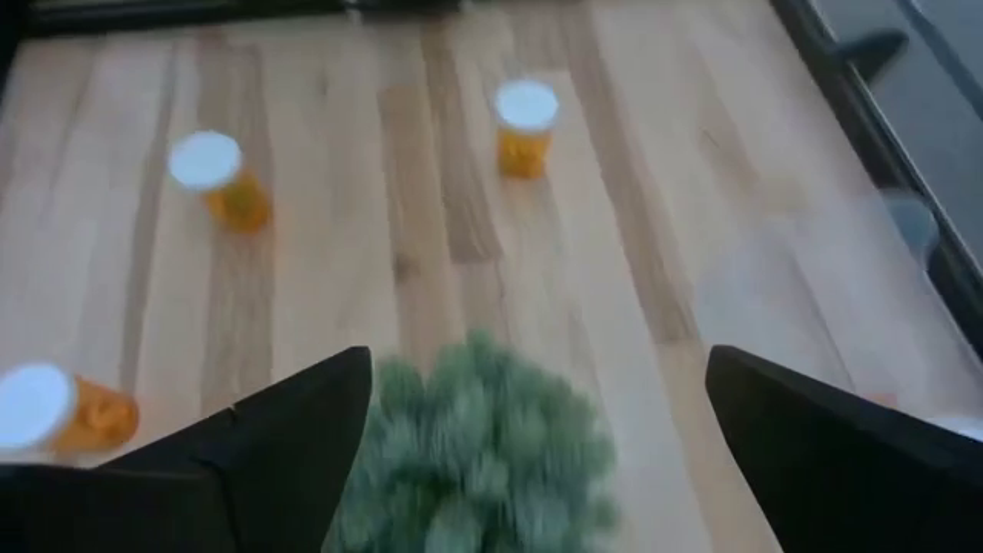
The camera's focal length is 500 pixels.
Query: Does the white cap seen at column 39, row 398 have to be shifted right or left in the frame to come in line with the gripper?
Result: right
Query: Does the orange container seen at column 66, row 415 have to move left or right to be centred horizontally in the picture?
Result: right
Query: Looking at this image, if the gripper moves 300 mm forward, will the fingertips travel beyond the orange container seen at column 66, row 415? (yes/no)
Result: yes
